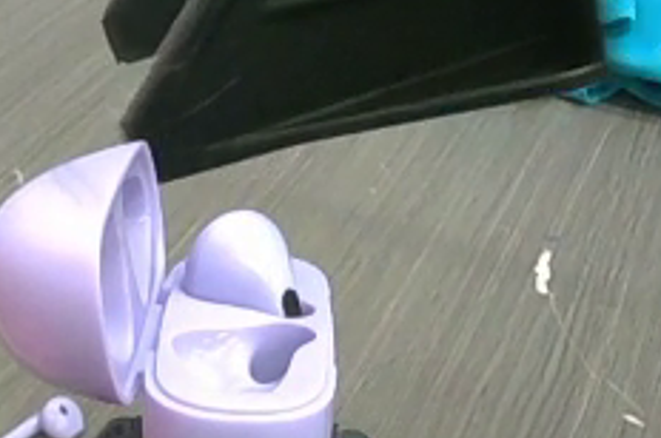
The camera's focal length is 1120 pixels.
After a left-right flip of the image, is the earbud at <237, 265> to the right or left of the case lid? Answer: Left
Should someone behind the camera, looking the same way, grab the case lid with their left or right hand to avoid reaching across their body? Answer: Left
